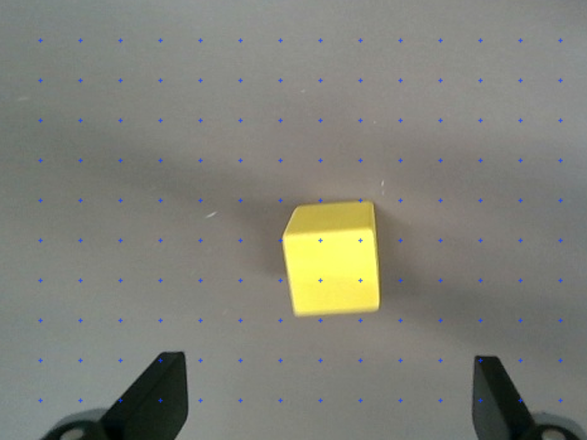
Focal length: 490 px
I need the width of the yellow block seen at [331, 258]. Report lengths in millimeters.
51
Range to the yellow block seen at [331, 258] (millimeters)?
266
